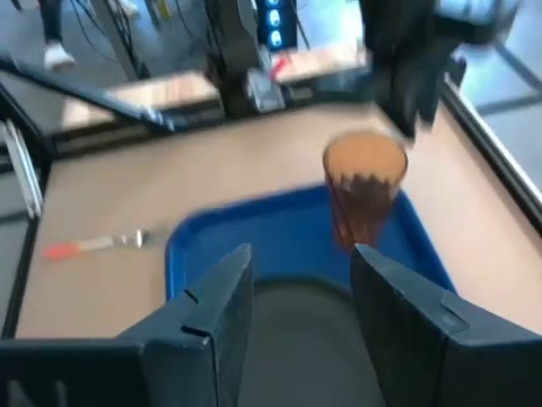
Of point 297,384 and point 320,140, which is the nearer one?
point 297,384

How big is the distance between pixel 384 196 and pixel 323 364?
0.691 ft

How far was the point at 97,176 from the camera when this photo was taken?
687 millimetres

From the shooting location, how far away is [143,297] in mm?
528

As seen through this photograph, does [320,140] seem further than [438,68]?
Yes

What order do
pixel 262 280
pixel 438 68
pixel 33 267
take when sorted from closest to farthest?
pixel 438 68, pixel 262 280, pixel 33 267

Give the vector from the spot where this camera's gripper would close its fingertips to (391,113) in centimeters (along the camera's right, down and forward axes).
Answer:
(10.0, -10.2, 23.1)

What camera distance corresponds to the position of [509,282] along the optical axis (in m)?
0.48

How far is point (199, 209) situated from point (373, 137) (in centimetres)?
32.3

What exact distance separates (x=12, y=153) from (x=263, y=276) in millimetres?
495

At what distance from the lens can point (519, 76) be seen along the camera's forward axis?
7.093ft

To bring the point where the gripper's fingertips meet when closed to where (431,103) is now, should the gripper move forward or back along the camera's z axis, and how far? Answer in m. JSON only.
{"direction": "forward", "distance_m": 0.227}

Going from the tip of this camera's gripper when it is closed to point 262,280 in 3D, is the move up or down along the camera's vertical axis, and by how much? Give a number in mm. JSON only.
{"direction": "down", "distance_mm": 83}

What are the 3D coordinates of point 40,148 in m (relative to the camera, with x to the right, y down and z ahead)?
(-0.428, -0.102, 0.683)

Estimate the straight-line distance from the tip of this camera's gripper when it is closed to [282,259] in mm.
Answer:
438

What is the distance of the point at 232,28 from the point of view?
21.13 inches

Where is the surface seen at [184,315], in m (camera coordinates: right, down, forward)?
(-0.015, 0.020, 0.064)

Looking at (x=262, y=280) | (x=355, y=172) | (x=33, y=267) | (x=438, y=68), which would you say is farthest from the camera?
(x=33, y=267)

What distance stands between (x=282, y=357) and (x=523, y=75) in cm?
247.0

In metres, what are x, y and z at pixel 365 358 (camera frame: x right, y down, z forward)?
(0.111, 0.182, 0.430)

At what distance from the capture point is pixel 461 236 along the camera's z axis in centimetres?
52.8

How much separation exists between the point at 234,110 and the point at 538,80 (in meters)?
2.22

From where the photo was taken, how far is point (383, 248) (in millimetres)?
529

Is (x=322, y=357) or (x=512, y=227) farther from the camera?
(x=512, y=227)

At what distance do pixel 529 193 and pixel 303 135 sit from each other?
0.37 metres

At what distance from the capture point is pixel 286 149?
672mm

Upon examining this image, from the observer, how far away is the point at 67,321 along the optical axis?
0.52 m
